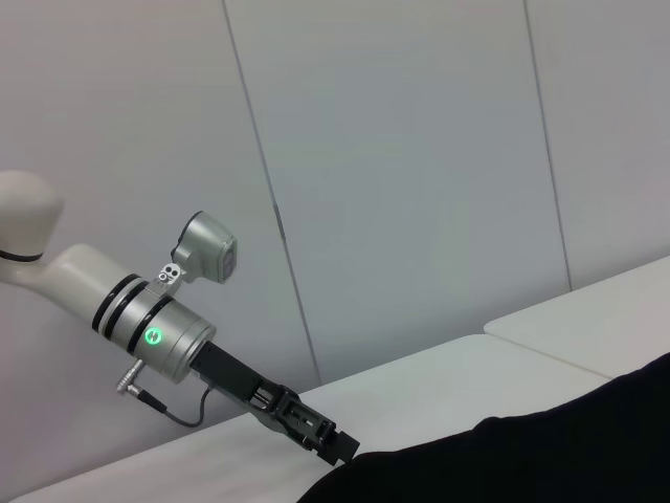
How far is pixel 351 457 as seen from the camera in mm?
524

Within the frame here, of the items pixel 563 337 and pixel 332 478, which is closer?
pixel 332 478

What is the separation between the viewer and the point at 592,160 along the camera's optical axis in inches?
35.88

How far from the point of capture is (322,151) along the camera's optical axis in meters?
0.802

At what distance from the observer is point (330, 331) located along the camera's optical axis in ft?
2.744

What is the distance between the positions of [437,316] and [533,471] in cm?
39.9

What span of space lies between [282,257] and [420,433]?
0.304 m

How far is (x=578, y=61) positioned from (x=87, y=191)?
66.3 centimetres

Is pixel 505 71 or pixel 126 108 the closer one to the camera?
pixel 126 108

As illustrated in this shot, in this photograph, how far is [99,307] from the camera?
0.476 metres

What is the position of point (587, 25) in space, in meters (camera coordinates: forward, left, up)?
(0.878, -0.338, 0.313)

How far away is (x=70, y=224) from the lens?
0.727 meters

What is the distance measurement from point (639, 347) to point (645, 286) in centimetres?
20.7

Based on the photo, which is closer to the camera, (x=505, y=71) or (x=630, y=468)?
(x=630, y=468)

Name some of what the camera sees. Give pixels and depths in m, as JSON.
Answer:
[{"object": "grey panelled wall", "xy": [419, 157], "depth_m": 0.839}]

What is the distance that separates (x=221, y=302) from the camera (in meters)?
0.790

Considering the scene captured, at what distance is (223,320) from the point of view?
2.604 feet

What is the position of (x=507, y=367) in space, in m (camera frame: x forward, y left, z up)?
(0.699, -0.182, -0.124)
